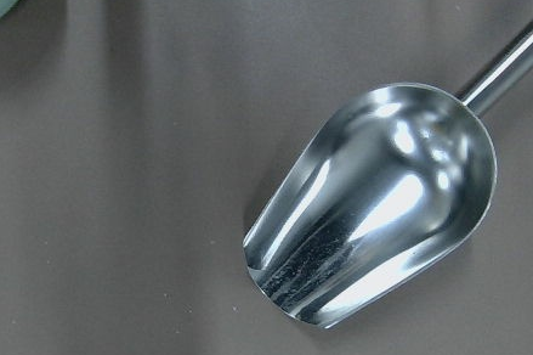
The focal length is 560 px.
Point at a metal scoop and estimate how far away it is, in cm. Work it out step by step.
Location: (389, 187)
Edge pixels: (403, 84), (483, 213)
Apparent size = sqrt((483 - 403)^2 + (213 - 84)^2) = 152 px
True size ≈ 8.0 cm
Distance = focal length * true size / apparent size = 560 * 8.0 / 152 = 29.5 cm
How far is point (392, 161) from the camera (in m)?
0.315
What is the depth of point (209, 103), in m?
0.347
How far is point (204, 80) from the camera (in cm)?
34.7
